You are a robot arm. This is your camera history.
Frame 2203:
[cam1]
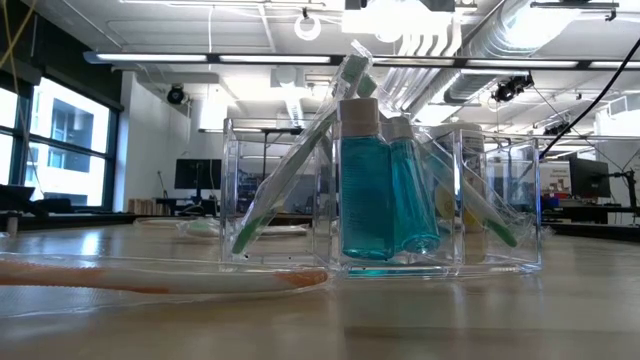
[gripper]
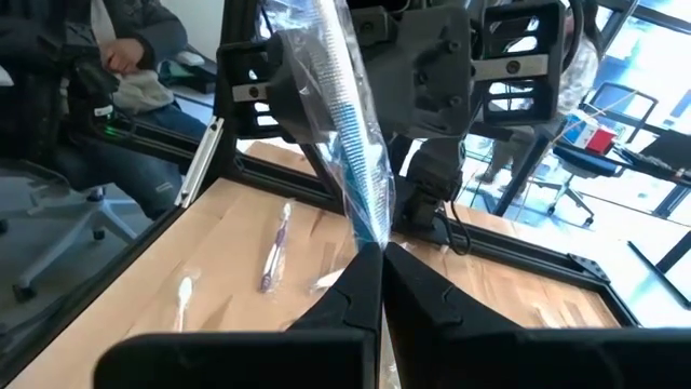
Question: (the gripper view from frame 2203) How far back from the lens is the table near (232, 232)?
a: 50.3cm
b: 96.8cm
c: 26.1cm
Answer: a

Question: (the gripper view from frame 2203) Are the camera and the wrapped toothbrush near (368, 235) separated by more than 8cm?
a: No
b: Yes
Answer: b

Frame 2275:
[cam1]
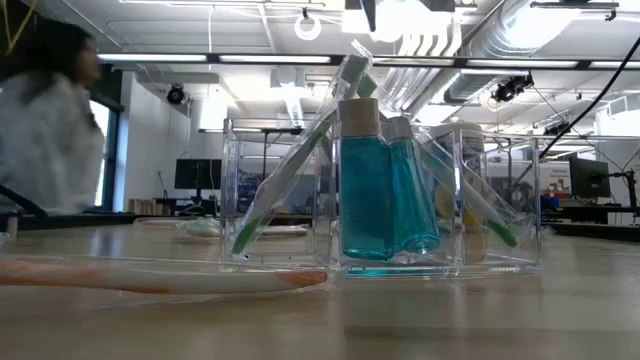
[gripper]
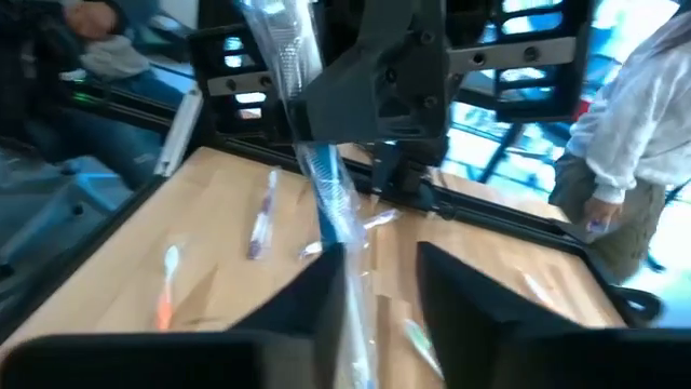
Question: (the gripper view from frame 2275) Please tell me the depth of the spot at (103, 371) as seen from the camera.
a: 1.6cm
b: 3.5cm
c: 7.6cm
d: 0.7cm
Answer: b

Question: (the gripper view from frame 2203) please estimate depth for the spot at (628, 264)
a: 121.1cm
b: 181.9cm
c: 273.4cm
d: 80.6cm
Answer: c

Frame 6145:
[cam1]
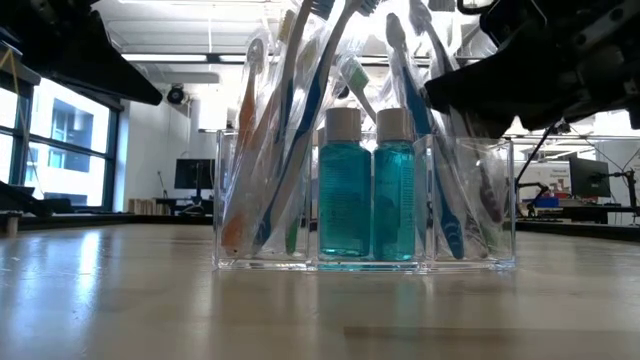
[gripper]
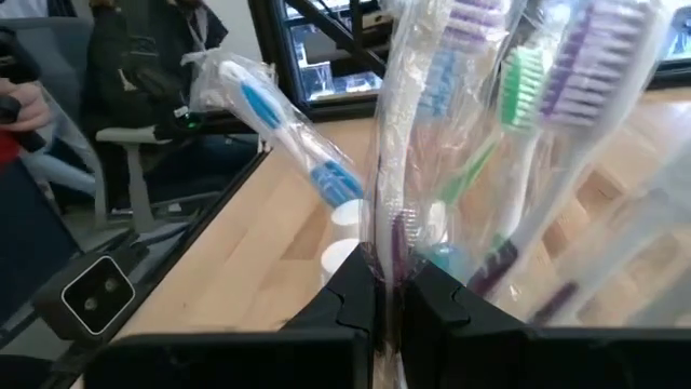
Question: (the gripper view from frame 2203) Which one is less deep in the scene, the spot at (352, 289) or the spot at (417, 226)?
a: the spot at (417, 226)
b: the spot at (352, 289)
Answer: b

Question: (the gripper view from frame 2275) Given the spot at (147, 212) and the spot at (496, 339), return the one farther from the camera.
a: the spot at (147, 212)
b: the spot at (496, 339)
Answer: a

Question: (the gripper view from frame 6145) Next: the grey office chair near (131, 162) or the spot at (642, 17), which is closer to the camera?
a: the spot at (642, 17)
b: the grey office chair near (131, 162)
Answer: a

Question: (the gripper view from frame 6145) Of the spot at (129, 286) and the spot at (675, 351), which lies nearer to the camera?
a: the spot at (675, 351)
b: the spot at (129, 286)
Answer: a

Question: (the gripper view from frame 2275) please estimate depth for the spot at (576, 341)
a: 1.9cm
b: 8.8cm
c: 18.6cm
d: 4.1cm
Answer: d

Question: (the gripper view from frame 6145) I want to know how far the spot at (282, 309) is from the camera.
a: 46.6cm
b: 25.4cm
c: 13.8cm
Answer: b

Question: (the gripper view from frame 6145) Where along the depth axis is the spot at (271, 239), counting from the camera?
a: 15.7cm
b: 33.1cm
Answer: b

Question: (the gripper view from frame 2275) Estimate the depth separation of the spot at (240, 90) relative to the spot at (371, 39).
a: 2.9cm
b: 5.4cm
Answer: b

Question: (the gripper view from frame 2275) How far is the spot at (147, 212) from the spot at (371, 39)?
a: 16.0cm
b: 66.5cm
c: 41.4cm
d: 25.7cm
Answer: c

